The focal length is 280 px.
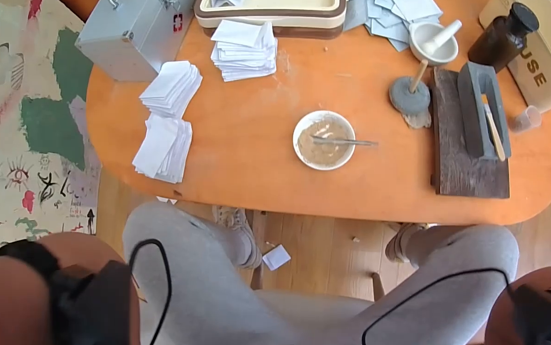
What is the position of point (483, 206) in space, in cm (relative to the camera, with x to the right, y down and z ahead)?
(37.3, 6.2, 40.9)

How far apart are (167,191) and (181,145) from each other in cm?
8.6

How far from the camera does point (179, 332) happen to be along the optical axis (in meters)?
0.384

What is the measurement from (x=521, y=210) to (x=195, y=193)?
0.607 m

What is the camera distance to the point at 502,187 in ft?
1.199

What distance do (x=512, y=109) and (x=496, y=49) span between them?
0.144 metres

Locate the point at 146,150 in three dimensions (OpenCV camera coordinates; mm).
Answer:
(-217, -37, 439)

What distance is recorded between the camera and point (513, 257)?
11.93 inches

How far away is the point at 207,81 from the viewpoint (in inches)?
19.83

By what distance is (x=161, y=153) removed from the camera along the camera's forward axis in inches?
16.71

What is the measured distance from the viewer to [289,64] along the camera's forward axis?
492mm

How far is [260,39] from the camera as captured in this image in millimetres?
442

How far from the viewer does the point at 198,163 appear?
47.2 cm

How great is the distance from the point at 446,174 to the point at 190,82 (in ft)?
1.491

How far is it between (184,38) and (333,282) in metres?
0.951

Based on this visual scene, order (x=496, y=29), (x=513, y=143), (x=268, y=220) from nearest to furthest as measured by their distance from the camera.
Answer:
1. (x=496, y=29)
2. (x=513, y=143)
3. (x=268, y=220)

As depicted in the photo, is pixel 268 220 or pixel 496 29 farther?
pixel 268 220

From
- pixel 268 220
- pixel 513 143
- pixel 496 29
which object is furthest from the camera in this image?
pixel 268 220

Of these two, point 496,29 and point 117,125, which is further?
point 117,125

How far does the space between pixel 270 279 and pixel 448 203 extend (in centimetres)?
80.8

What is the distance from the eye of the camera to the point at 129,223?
1.286ft

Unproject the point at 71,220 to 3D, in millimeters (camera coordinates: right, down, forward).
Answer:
(-934, 209, 1022)

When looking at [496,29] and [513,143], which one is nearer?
[496,29]
